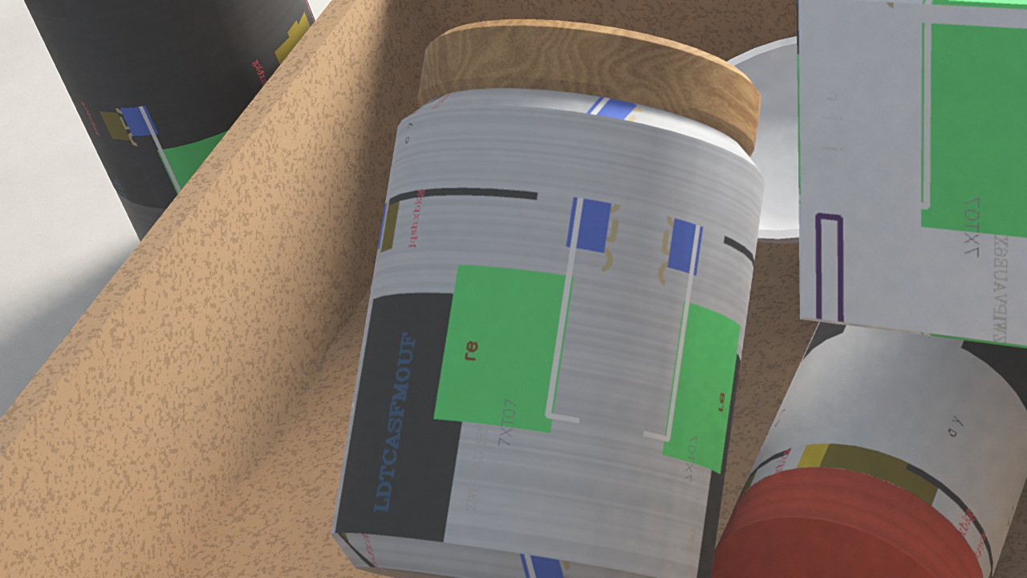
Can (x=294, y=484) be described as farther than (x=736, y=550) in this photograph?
Yes

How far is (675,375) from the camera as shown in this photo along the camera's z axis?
46.6 cm

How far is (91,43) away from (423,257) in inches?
8.45

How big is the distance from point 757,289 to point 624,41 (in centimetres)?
17.5

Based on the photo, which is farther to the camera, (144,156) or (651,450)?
(144,156)

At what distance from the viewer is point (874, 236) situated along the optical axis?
44.3 centimetres

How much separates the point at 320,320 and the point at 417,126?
0.618 feet

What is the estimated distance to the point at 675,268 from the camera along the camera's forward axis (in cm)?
46.7

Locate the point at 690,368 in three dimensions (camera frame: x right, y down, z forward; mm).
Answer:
(36, 16, 469)

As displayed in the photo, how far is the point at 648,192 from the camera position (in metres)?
0.466

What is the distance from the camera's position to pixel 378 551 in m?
0.467

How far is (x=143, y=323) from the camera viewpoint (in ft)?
1.947

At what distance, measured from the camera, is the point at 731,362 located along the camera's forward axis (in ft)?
1.585

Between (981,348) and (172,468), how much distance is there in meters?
0.217

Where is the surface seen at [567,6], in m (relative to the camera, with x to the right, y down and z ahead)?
(0.016, -0.084, 0.688)

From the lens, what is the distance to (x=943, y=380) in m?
0.502

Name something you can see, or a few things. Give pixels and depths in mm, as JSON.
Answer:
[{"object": "jar", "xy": [555, 311], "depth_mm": 459}]

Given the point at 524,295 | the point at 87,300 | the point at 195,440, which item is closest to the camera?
the point at 524,295
